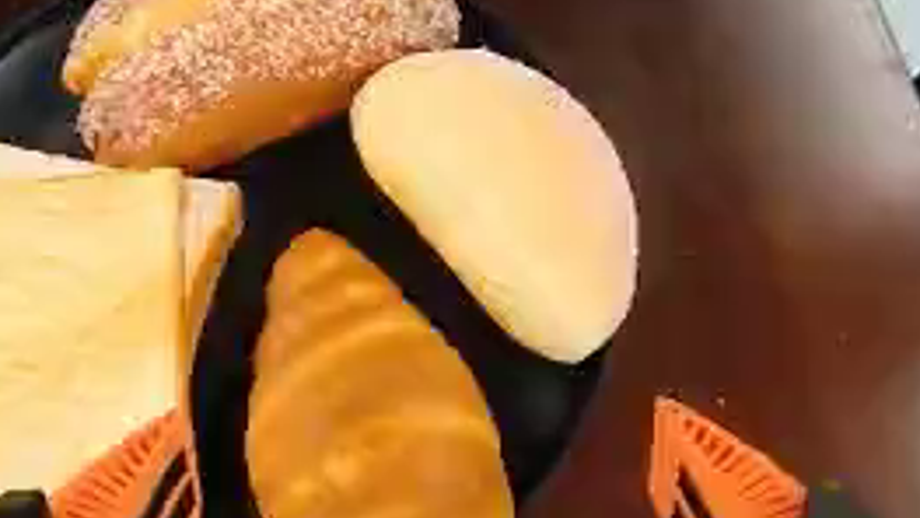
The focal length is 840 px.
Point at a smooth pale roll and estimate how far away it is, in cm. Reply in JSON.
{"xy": [508, 176], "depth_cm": 24.3}
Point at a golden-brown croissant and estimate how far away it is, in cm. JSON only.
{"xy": [376, 456], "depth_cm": 21.1}
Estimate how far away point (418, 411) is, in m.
0.216
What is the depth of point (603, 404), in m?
0.272
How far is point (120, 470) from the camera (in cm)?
16.0
